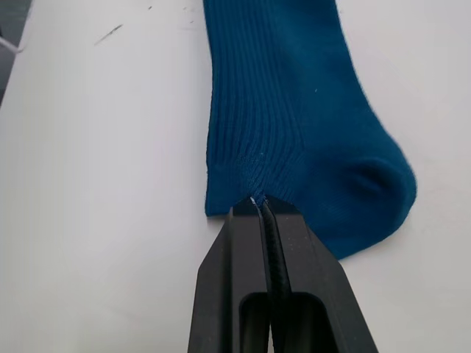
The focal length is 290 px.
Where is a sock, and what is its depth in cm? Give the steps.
Position in the image: (296, 136)
Edge pixels: (209, 129), (382, 128)
Apparent size = sqrt((382 - 209)**2 + (129 - 128)**2) = 173 px
Physical size ~ 7.5 cm
Depth = focal length * physical size / apparent size = 290 * 7.5 / 173 = 12.6 cm
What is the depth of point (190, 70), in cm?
14.3
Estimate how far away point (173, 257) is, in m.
0.106
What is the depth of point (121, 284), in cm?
10.3
